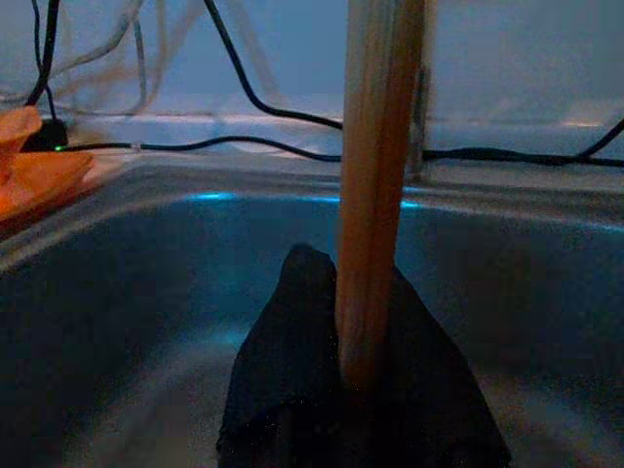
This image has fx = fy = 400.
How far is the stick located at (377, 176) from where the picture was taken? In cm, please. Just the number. 6
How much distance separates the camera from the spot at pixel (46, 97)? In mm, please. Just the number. 429
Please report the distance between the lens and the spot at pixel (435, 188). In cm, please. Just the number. 31
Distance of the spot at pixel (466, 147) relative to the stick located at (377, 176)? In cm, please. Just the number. 33
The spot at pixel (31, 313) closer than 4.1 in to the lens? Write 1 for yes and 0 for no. 0
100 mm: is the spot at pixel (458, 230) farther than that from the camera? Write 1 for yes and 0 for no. 1
